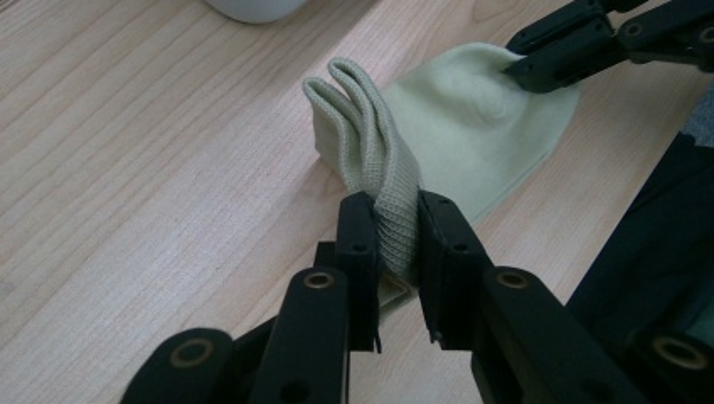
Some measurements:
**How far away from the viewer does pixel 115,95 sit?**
0.163 m

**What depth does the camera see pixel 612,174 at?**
0.199 m

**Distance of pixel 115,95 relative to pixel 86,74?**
0.015 m

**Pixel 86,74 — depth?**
0.163 m

